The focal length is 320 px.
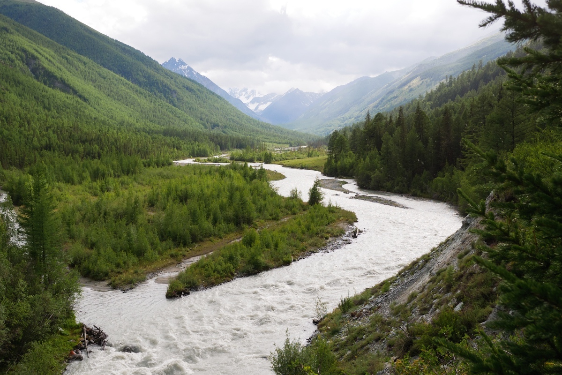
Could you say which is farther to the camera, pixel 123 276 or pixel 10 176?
pixel 10 176

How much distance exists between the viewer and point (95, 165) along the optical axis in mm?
72835

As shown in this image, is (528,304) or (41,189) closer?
(528,304)

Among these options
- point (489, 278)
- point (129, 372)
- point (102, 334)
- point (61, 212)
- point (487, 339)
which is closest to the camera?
point (487, 339)

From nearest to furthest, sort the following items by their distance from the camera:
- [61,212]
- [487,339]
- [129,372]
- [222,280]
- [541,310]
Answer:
[541,310]
[487,339]
[129,372]
[222,280]
[61,212]

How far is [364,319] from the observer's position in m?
15.2

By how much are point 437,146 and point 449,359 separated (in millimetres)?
59845

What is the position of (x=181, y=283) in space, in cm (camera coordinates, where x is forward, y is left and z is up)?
(2216, 689, -656)

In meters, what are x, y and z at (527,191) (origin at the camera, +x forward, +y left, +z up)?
(3.54, -2.55, -0.04)

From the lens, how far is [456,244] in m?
16.1

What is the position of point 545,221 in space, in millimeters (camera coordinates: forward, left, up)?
(3109, -2387, -303)

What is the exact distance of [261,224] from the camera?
3841 centimetres

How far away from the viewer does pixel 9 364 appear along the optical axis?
1318cm

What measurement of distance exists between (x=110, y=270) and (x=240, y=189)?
2210 centimetres

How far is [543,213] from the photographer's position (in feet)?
12.0

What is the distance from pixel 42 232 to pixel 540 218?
21175 millimetres

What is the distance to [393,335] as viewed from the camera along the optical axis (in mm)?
11908

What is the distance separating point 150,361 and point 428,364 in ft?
40.2

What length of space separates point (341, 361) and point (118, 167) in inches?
2924

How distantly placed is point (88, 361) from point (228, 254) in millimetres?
13077

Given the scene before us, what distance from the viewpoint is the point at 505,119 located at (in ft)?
122

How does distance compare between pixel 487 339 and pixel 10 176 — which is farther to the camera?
pixel 10 176

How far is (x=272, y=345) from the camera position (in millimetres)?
15174
